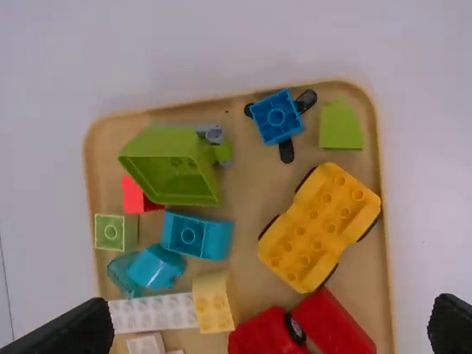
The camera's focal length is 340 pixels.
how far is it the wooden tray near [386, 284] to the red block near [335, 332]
about 55 mm
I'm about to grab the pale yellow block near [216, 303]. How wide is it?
about 34 mm
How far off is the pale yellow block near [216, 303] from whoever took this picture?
about 282 mm
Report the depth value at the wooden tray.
about 268 mm
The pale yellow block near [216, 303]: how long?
about 50 mm
